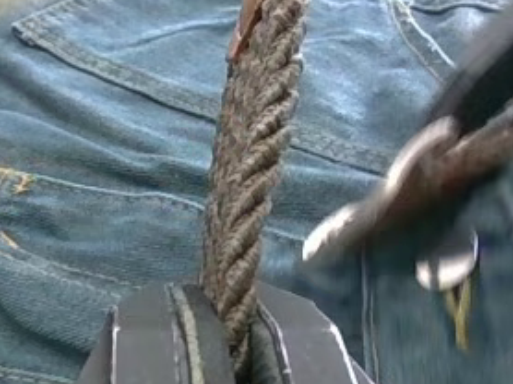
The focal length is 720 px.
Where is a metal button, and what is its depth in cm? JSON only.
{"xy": [451, 259], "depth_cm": 18.6}
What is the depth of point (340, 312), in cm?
19.7
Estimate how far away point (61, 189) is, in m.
0.250
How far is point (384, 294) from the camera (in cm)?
19.2
